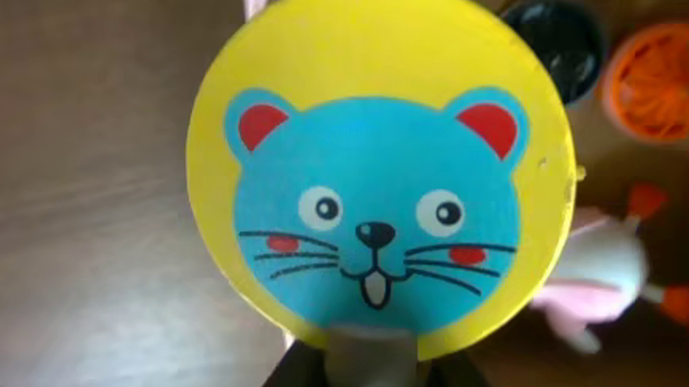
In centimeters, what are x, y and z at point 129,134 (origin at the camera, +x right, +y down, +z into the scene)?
(-11.4, -3.2, 28.2)

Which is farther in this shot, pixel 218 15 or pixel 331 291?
pixel 218 15

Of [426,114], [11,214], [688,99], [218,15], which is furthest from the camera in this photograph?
[11,214]

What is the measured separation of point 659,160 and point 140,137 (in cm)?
26.7

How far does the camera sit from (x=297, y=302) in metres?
0.08

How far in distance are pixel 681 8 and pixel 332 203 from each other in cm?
22.5

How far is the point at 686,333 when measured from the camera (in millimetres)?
250

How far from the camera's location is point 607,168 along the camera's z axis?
0.25m

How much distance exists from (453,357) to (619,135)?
8.27 inches

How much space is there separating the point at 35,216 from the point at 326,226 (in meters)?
0.29

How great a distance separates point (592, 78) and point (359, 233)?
18.3 cm

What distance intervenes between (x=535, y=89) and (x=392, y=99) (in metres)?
0.02

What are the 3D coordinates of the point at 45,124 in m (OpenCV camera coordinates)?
(-0.161, -0.038, 0.287)

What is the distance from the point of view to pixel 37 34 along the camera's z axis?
10.56 inches

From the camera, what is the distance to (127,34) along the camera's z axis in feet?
0.86

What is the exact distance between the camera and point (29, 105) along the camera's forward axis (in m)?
0.28

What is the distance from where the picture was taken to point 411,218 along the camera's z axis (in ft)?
0.24

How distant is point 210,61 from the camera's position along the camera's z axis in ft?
0.85

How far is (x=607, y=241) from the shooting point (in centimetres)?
22.2

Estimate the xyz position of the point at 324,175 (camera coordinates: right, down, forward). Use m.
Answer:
(-0.003, -0.003, 0.073)

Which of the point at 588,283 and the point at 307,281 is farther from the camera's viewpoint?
the point at 588,283

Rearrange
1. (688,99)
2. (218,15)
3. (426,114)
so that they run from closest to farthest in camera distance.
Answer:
(426,114)
(688,99)
(218,15)

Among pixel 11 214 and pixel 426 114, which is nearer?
pixel 426 114
